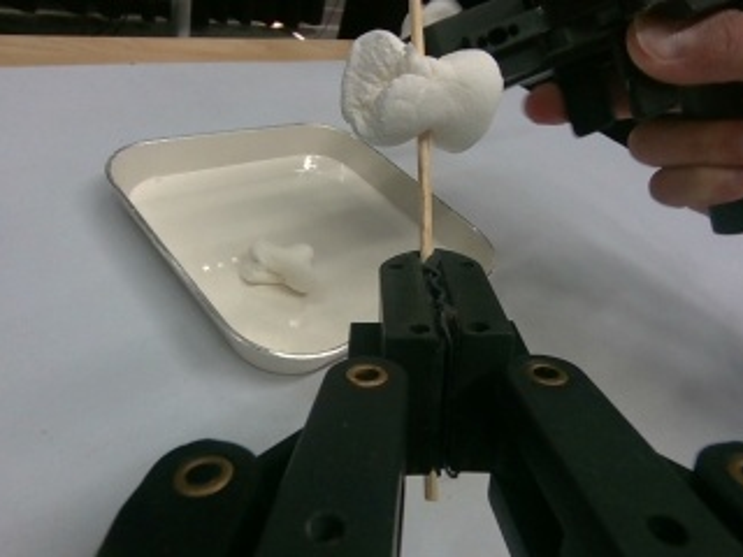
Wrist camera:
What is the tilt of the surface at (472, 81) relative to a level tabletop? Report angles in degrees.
72°

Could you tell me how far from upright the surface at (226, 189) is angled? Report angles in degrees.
89°

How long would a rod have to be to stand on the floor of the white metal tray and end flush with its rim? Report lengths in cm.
1.6 centimetres

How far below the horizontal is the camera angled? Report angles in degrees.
39°

